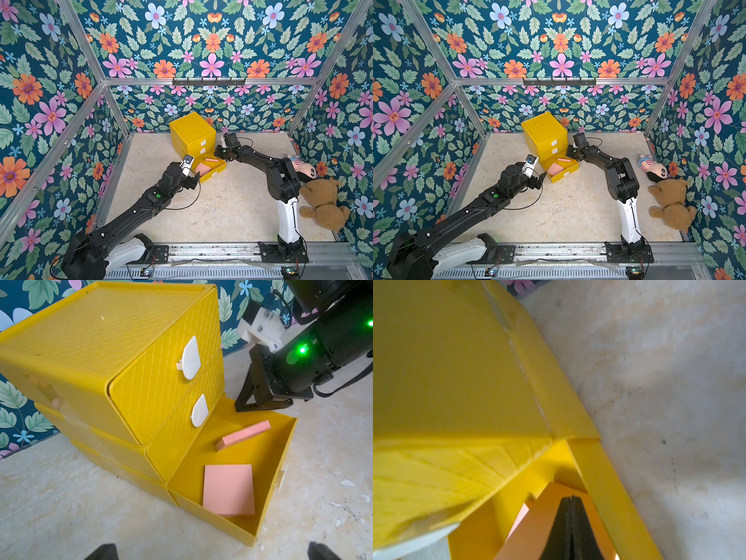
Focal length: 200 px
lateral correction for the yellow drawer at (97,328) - left: 5 inches
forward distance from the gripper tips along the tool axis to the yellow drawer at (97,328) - 7 inches
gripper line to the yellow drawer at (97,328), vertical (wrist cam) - up: 4 inches
